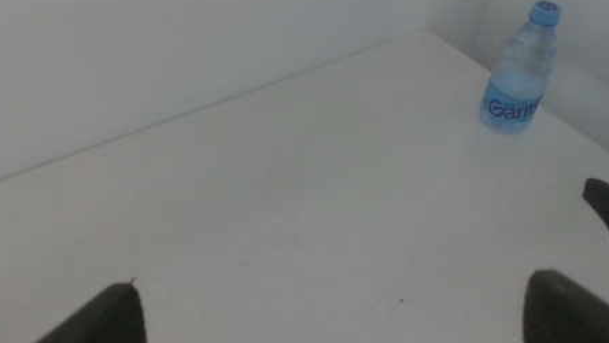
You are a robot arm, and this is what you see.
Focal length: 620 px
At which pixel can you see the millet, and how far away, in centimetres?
millet not found
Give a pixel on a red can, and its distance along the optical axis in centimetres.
no red can visible
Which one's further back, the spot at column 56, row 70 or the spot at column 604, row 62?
spot at column 604, row 62
